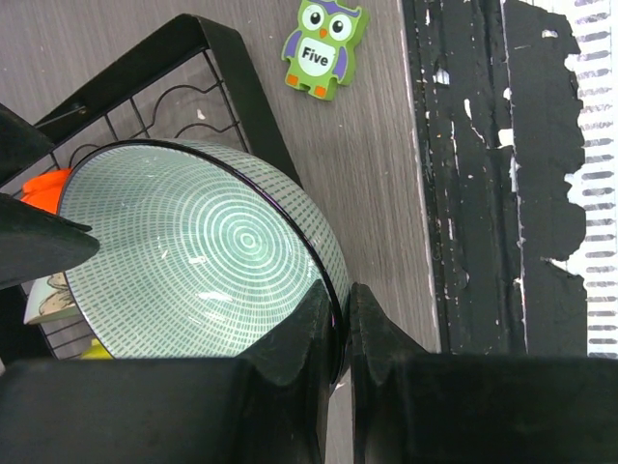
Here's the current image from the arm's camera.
> How far is the point at (559, 285) away from the point at (42, 388)?
[A] 0.667 m
[B] 0.326 m
B
> What's the camera's distance to the point at (514, 310)?
[A] 0.306 m
[B] 0.196 m
[C] 0.126 m
A
> Using depth, how far is the point at (352, 173) from the point at (514, 310)?
[A] 0.166 m
[B] 0.327 m
[C] 0.646 m
A
> Estimate depth: the point at (545, 257).
[A] 0.610 m
[B] 0.288 m
B
> distance from camera to the point at (126, 70)?
[A] 0.344 m
[B] 0.515 m
[C] 1.157 m
[D] 0.772 m
A
> the point at (404, 37) further from lens than the point at (42, 388)
[A] Yes
[B] No
A
> How far is the point at (352, 173) from where the picture was taken?
[A] 0.151 m
[B] 0.509 m
[C] 0.227 m
[D] 0.340 m
D
> Give the 3D distance separating the point at (126, 70) and the point at (545, 257).
[A] 0.352 m
[B] 0.142 m
[C] 0.224 m
A
